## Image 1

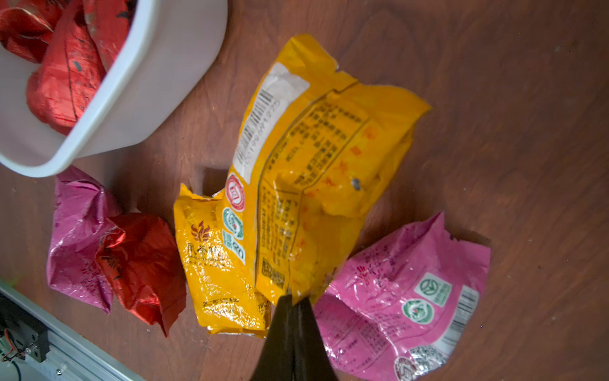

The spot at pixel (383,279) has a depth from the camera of 0.111 m.
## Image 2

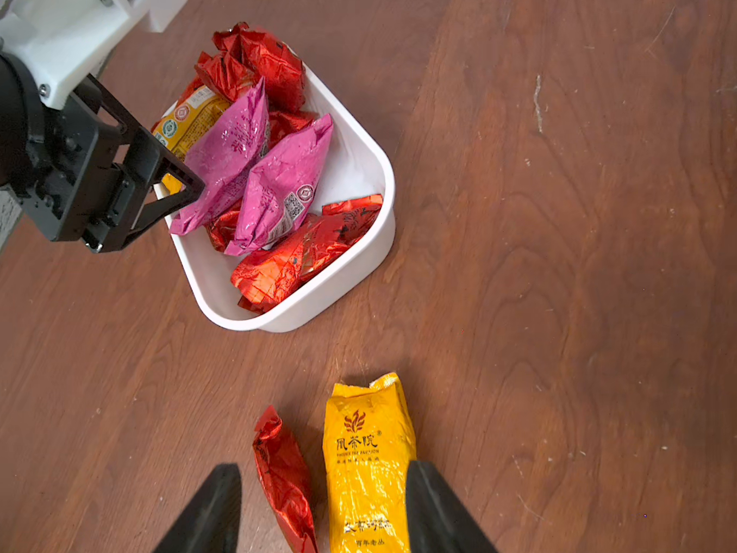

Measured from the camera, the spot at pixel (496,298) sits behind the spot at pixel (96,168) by 0.093 m.
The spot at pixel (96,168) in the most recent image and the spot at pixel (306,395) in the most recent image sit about 0.190 m from each other.
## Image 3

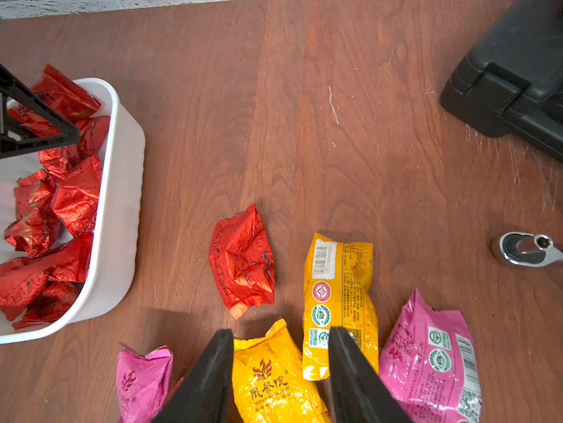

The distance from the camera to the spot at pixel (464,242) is 0.217 m.
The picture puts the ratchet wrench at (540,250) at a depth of 0.175 m.
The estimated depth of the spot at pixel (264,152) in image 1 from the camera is 0.073 m.
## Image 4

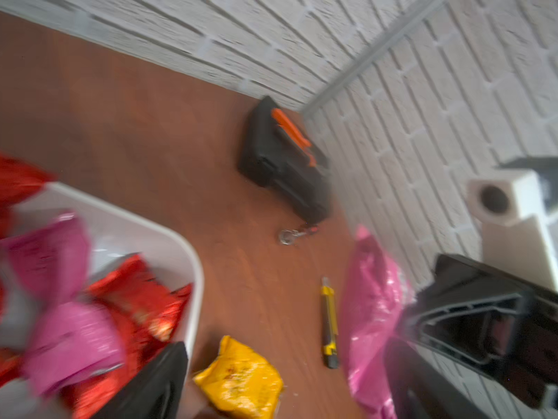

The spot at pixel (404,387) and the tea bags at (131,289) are 0.235 m apart.
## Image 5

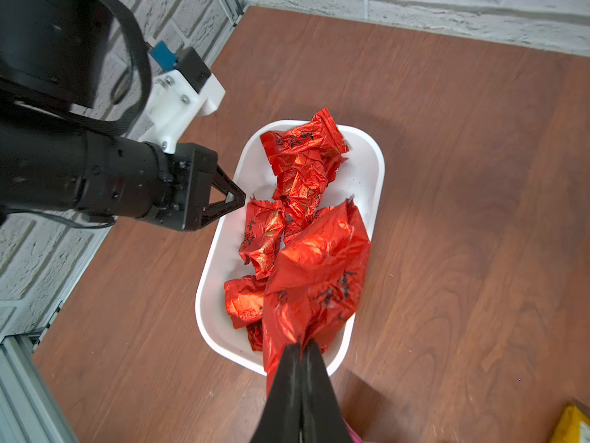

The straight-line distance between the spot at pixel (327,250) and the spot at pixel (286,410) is 0.064 m.
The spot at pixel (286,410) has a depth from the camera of 0.064 m.
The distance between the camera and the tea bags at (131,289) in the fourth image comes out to 0.227 m.
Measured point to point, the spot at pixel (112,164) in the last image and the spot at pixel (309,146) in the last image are 0.183 m apart.
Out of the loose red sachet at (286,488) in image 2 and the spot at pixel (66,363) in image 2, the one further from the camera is the spot at pixel (66,363) in image 2.
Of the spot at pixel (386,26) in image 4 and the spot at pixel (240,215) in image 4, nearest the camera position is the spot at pixel (240,215) in image 4.
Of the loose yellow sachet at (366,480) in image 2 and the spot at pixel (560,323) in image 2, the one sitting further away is the spot at pixel (560,323) in image 2.
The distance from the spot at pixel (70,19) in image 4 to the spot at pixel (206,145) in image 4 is 0.217 m.
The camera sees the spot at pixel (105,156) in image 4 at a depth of 0.292 m.
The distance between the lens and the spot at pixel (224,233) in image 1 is 0.109 m.
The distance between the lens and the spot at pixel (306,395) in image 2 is 0.271 m.
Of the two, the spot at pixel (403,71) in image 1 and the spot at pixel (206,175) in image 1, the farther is the spot at pixel (206,175) in image 1.
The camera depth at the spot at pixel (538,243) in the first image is 0.119 m.
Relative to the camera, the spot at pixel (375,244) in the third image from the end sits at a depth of 0.229 m.
